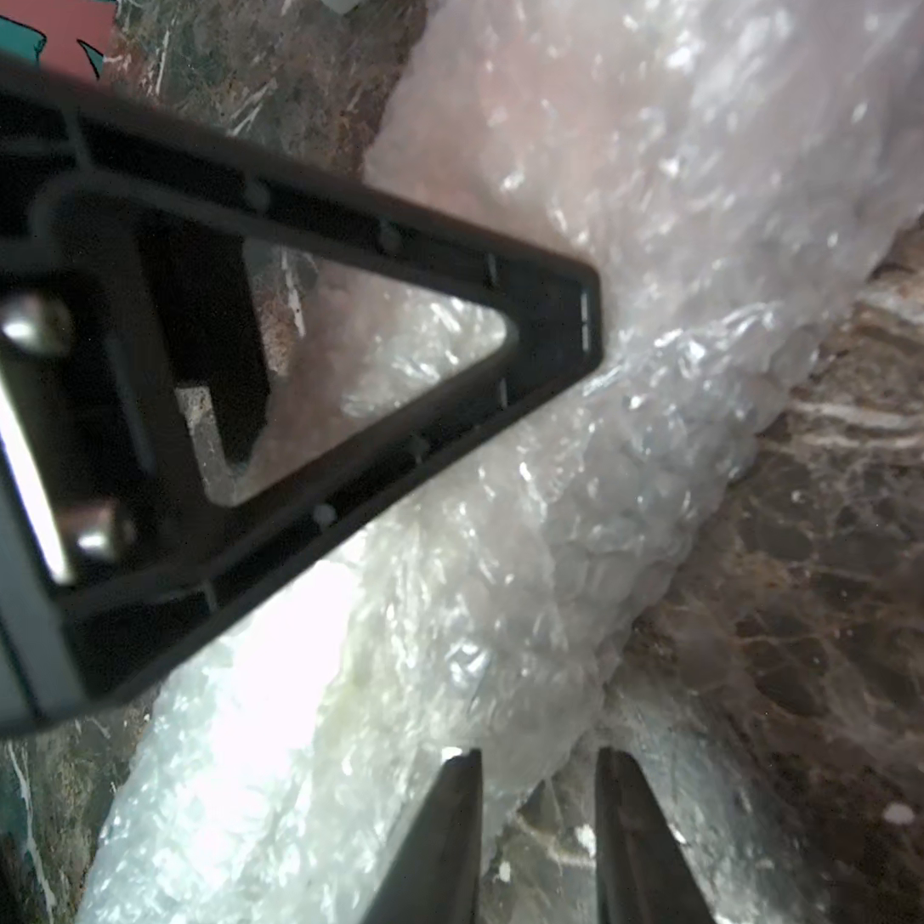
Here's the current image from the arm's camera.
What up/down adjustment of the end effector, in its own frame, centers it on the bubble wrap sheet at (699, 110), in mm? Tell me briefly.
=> 93 millimetres up in the wrist view.
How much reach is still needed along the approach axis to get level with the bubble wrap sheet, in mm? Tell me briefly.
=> About 32 millimetres, forward only.
